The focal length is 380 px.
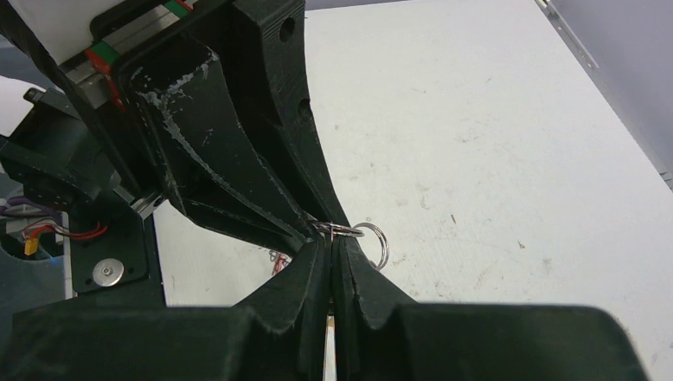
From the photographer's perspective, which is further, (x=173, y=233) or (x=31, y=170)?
(x=173, y=233)

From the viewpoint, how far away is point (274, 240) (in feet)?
0.540

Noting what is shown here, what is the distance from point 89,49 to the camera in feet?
0.304

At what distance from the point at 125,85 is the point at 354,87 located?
0.477m

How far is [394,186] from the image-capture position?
1.587 feet

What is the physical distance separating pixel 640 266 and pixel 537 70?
13.23 inches

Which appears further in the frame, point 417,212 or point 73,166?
point 417,212

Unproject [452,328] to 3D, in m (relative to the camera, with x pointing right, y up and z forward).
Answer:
(0.010, -0.012, 0.032)

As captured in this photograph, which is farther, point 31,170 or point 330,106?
point 330,106

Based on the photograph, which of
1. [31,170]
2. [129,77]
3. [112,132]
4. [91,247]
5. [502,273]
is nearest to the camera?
[129,77]

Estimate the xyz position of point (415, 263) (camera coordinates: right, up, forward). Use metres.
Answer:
(0.093, -0.086, 0.442)

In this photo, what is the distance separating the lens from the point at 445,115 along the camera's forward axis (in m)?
0.550

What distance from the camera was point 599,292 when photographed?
1.516ft

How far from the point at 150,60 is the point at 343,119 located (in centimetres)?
43.4

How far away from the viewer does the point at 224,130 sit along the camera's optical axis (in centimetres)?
11.3

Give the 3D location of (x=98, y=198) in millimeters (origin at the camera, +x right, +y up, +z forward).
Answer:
(-231, -8, 362)

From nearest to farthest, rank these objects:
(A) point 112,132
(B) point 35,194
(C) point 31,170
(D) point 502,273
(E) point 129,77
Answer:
(E) point 129,77
(A) point 112,132
(C) point 31,170
(B) point 35,194
(D) point 502,273

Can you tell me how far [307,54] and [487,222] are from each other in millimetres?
348

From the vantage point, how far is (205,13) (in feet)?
0.334

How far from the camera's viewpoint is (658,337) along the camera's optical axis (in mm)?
447

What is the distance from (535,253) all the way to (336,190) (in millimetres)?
264

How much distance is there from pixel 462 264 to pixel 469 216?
67 mm

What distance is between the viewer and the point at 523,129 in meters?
0.562
